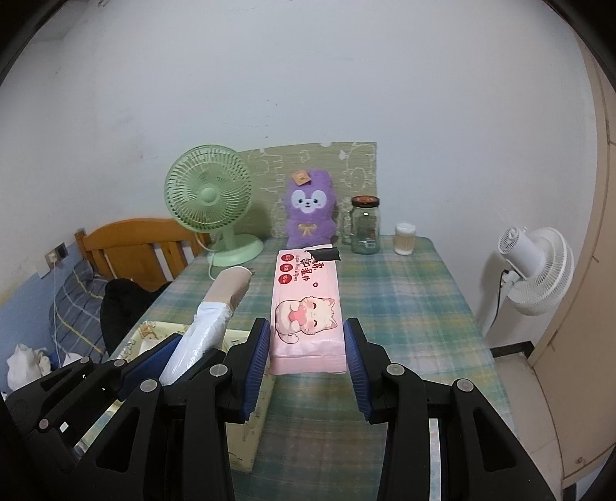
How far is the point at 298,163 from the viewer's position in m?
0.620

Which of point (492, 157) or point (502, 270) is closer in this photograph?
point (492, 157)

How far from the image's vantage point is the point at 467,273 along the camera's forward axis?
70.2cm

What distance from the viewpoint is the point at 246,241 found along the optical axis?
27.28 inches

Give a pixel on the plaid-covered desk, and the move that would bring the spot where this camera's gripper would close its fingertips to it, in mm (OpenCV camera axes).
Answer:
(408, 308), offset (191, 45, 281)

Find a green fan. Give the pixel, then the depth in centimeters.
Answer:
[210, 200], 48.0 centimeters

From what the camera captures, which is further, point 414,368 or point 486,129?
point 486,129

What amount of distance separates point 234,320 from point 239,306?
0.042m

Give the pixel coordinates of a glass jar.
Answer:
(365, 226)

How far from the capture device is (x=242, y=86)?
0.512 meters

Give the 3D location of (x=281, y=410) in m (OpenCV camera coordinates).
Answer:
(-0.033, 0.190, 0.269)

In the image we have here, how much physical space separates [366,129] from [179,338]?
24.74 inches

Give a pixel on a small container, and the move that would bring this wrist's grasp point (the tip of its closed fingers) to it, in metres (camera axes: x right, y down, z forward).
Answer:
(404, 239), offset (0.247, -0.101, 0.431)

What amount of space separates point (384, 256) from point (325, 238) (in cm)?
16.0

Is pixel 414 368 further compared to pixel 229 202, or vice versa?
pixel 229 202

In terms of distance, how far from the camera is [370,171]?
1.976 feet

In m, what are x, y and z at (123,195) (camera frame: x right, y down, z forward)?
(-0.743, -0.285, 0.725)

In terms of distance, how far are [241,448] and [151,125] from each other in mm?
904

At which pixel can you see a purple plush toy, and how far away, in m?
[310, 210], 0.590 m

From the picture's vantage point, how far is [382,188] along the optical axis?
62.1 cm

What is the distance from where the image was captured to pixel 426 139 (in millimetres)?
525

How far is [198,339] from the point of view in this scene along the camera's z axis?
118 millimetres
